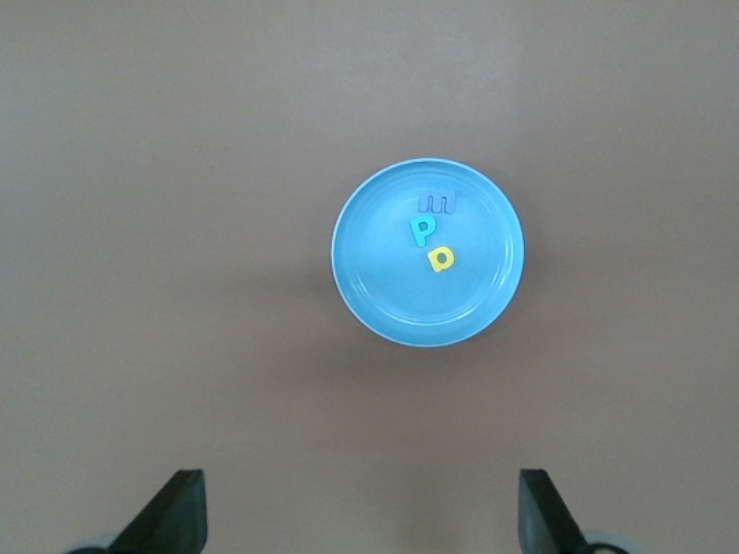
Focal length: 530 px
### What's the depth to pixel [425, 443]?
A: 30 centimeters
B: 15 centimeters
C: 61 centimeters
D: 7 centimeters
C

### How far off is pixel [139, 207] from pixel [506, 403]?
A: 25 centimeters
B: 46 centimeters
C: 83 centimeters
B

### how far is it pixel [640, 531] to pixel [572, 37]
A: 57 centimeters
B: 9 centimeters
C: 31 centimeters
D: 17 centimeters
A

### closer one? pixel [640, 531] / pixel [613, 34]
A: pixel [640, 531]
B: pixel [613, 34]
B

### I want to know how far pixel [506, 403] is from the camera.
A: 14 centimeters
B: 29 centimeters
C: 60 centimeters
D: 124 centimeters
C

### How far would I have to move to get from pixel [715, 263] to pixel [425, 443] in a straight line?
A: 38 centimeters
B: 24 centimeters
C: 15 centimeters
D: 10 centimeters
A

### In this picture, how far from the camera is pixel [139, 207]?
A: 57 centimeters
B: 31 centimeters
A

